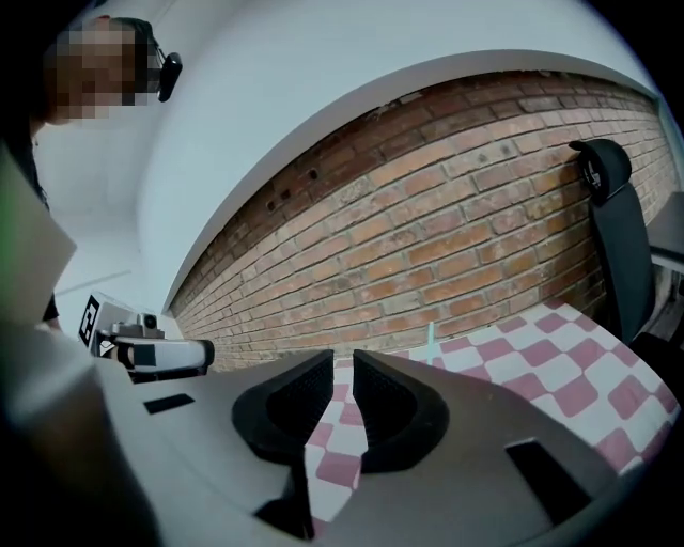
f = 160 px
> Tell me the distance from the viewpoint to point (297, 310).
0.597 metres.
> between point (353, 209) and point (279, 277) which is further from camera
Point (279, 277).
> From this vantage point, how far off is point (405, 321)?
0.455 metres.
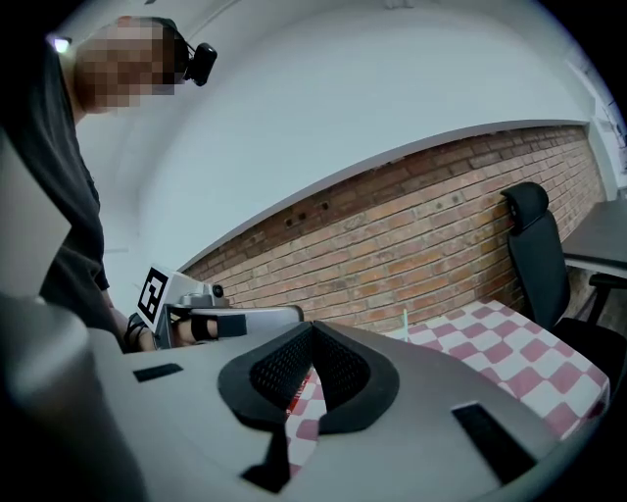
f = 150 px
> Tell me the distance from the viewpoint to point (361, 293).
0.610 metres.
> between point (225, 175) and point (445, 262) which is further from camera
Point (225, 175).
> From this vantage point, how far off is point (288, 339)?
0.074 metres.
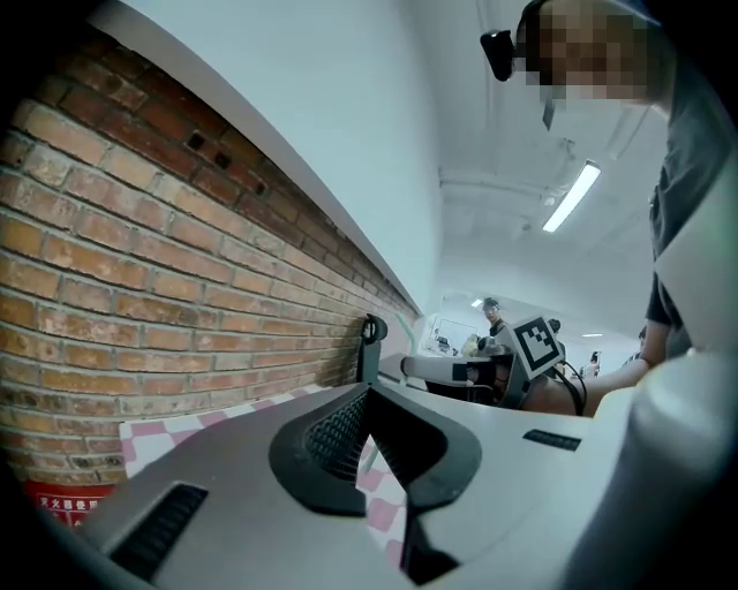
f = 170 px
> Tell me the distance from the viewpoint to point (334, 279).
0.749 metres.
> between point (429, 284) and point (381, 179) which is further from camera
Point (429, 284).
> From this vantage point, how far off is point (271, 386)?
0.537 metres.
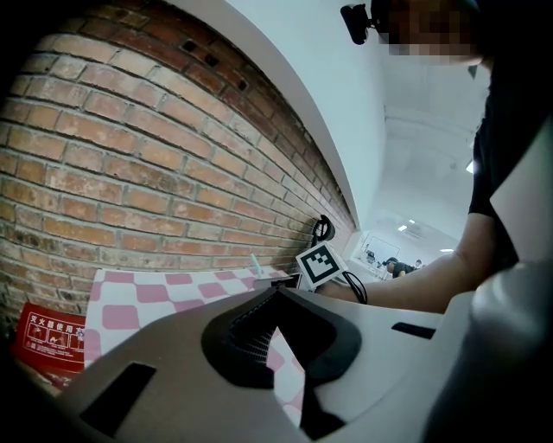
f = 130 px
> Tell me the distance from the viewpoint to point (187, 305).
0.273 metres.
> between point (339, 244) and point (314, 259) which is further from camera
Point (339, 244).
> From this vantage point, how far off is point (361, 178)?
1.009 metres.
